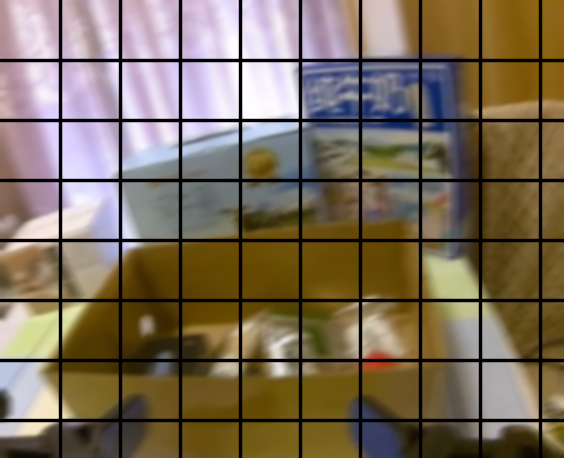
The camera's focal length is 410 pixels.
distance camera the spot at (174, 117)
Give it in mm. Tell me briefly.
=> Looks like 1476 mm.
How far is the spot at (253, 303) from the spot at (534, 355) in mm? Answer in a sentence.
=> I'd say 621 mm.
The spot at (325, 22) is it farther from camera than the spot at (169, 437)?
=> yes
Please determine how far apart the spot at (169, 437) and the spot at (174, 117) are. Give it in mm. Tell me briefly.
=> About 1334 mm, straight-line.
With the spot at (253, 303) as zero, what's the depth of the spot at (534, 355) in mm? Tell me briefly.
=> Around 220 mm deeper.
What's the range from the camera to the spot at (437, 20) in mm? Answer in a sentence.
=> It's about 559 mm away.
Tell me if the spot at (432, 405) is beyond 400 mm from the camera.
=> no
